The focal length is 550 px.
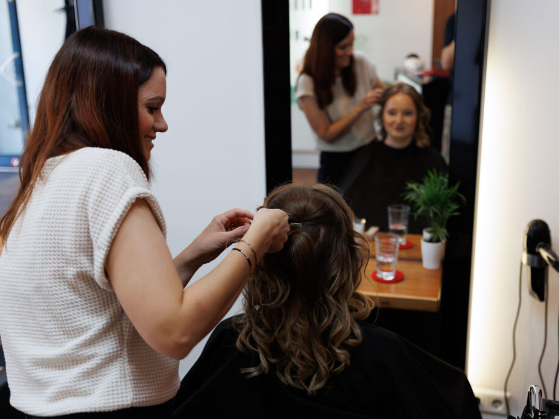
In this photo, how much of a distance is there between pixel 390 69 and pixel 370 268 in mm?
738

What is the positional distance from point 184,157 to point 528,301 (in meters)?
1.37

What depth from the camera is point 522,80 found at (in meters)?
1.74

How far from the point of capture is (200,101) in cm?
207

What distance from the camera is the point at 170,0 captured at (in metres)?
2.01

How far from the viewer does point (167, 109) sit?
211 cm

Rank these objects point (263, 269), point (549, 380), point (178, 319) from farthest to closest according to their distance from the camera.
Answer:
point (549, 380), point (263, 269), point (178, 319)

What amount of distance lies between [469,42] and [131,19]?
1.22 meters

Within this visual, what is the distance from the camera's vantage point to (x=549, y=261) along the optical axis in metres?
1.68

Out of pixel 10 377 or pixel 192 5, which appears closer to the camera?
pixel 10 377

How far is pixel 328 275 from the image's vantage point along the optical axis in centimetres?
128

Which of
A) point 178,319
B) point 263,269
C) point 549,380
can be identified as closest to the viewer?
point 178,319

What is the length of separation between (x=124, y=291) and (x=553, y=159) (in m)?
1.46

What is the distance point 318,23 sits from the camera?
201cm

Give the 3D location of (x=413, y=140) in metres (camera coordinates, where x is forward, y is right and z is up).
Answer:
(2.11, 0.52, 0.26)

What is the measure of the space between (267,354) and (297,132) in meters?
1.04

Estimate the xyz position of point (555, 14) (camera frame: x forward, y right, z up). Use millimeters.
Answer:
(1663, 840, 593)

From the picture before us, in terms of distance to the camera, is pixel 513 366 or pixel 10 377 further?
pixel 513 366

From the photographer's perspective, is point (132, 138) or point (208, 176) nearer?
point (132, 138)

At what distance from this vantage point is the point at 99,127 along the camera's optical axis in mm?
973

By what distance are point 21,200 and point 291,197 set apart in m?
0.57

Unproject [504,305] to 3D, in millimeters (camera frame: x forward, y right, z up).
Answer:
(1976, 813, -348)

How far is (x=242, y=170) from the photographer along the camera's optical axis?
2.09 meters
